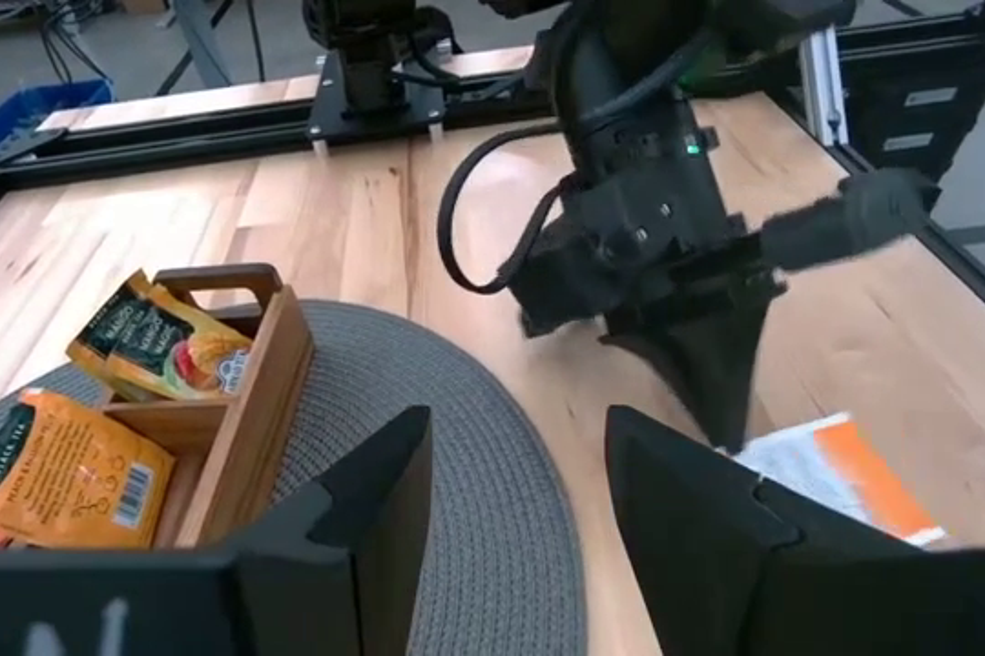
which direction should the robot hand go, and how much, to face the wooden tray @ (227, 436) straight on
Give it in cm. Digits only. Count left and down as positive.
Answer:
[11.4, 7.3]
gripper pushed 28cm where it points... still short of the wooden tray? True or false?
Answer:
False.
